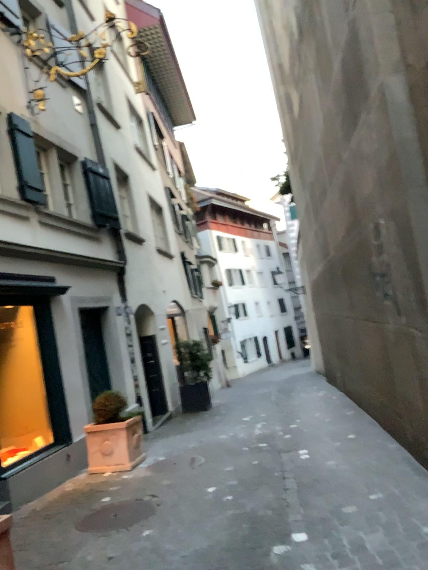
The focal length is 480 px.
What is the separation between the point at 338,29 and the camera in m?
4.24

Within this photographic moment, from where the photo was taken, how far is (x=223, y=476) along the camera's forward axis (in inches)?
183

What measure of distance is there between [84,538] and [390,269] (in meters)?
3.13

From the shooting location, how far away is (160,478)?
4.95 meters

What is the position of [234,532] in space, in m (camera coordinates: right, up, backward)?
(0.15, -1.75, -3.30)

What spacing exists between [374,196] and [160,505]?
10.3 feet

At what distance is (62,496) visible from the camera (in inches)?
192

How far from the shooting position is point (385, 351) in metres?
4.53

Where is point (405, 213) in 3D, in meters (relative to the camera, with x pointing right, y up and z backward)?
(1.26, 0.42, -3.12)

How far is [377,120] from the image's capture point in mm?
3369

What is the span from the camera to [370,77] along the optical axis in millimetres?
3389

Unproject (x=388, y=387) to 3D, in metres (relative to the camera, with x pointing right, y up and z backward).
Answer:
(1.68, -1.04, -4.58)

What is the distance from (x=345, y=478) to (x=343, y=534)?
1.05 m

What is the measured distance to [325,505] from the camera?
11.5 feet

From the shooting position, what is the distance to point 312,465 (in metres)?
4.53
